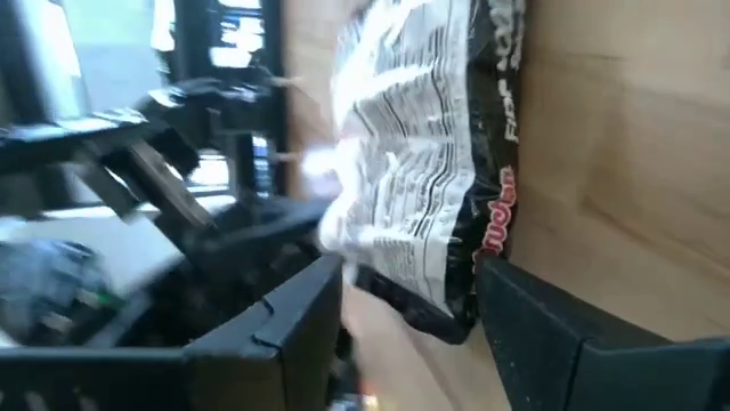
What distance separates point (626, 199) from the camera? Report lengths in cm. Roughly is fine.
10 cm.
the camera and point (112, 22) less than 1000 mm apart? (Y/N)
N.
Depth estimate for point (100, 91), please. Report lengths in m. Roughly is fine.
2.48 m.
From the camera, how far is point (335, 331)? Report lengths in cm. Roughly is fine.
10 cm.
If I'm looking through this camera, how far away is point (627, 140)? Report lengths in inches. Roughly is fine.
4 in.
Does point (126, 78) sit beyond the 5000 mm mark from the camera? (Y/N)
N.
